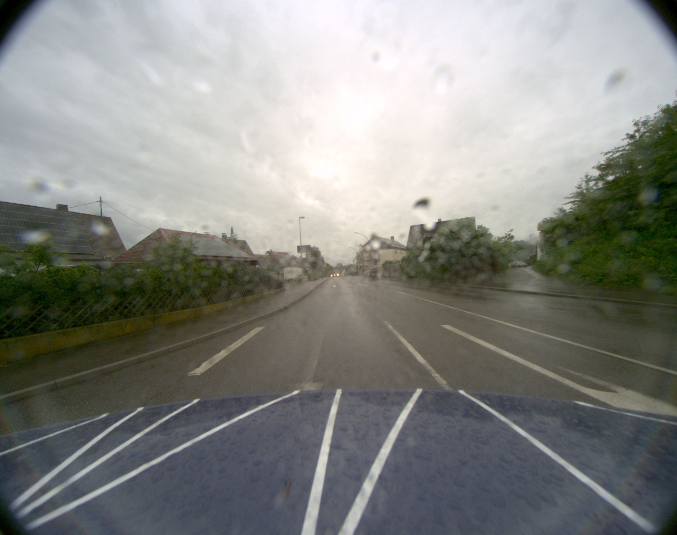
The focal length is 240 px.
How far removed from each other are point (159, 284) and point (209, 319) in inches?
76.3

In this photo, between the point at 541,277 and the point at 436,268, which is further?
the point at 436,268

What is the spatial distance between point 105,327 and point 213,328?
2.33 meters

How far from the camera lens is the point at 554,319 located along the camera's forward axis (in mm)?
6985

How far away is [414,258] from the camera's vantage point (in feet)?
91.8

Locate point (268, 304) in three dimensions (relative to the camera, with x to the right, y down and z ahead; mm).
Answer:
(-3400, 1620, 11364)

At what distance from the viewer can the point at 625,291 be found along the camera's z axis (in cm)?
1063

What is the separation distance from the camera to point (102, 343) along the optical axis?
18.3ft

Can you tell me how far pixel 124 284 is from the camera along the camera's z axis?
6014mm

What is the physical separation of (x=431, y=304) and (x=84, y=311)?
36.0ft

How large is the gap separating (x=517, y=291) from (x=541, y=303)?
3304mm

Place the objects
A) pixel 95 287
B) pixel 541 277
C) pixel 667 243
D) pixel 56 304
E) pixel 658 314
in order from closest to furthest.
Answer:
1. pixel 56 304
2. pixel 95 287
3. pixel 658 314
4. pixel 667 243
5. pixel 541 277

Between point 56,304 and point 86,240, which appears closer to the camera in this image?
point 56,304

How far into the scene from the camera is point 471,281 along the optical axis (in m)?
20.3

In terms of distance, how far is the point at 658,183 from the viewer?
34.3 ft

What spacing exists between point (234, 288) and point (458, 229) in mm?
18688

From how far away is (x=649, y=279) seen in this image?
9723mm

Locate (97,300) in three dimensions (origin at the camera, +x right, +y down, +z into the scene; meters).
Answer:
(-5.91, 0.74, 5.80)

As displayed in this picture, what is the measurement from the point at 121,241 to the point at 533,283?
37007mm

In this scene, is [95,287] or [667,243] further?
[667,243]

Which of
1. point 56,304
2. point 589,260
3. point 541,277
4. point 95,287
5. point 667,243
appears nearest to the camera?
point 56,304

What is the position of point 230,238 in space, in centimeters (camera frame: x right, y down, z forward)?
(-2035, -581, 4436)

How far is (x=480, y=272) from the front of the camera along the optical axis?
2059cm
